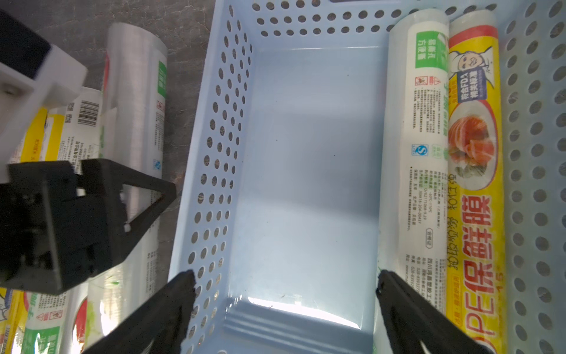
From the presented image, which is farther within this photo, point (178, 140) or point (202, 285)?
point (178, 140)

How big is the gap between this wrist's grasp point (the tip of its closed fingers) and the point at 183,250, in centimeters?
9.4

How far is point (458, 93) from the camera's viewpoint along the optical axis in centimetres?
16.8

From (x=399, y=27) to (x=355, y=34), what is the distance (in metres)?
0.043

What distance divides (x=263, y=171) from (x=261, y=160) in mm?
12

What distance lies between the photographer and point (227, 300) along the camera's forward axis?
0.698 ft

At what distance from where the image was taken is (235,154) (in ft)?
0.718

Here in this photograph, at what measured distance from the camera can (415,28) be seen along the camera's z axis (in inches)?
6.72

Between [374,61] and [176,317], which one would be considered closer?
[176,317]

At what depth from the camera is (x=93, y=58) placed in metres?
0.305

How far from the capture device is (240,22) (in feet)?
0.660

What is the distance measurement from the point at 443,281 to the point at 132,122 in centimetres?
28.0

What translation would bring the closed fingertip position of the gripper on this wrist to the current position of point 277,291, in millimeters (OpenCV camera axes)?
(-6, 63, 108)

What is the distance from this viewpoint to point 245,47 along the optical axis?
0.215m

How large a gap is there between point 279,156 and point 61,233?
0.561ft

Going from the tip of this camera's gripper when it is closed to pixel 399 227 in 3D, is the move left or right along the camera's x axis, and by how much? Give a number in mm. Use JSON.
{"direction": "right", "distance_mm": 88}

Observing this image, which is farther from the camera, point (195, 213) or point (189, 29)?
point (189, 29)

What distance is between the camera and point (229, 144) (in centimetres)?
20.1

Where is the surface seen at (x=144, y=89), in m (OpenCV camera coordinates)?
(-0.129, -0.072, 0.183)

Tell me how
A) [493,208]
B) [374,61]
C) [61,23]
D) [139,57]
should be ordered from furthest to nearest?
1. [61,23]
2. [374,61]
3. [139,57]
4. [493,208]

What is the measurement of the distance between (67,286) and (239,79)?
0.633 feet

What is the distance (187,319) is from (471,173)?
211 mm

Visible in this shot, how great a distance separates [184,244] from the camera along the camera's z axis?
0.151 metres

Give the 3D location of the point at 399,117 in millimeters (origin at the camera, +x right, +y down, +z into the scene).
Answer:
(97, -43, 166)

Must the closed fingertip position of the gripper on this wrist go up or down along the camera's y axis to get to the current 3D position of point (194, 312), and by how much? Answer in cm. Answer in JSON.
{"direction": "down", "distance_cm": 6.1}

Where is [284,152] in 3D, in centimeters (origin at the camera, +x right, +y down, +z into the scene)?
(0.2, -2.2, 22.3)

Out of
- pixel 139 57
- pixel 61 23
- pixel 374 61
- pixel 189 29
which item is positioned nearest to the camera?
pixel 139 57
